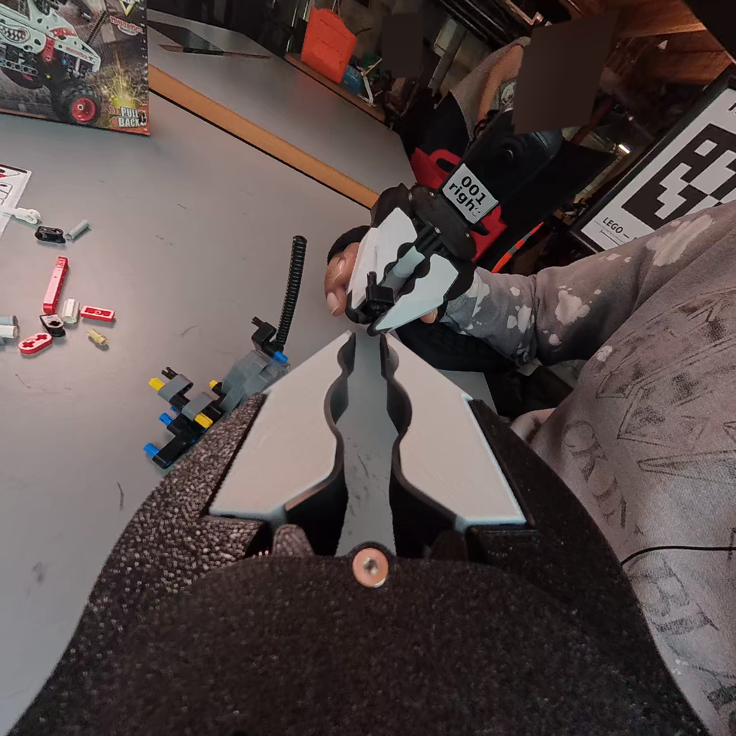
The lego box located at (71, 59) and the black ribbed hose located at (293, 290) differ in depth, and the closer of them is the black ribbed hose.
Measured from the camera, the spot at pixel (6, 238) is twenty-two centimetres away.
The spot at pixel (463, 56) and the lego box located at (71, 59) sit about six hundred thirty-three centimetres from each other.
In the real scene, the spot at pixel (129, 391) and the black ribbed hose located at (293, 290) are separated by twelve centimetres, point to point.
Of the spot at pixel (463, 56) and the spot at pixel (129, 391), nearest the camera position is the spot at pixel (129, 391).
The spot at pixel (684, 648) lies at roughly seventeen centimetres from the camera.
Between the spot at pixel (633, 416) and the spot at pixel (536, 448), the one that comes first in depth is the spot at pixel (633, 416).
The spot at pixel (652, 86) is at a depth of four hundred thirty-one centimetres.
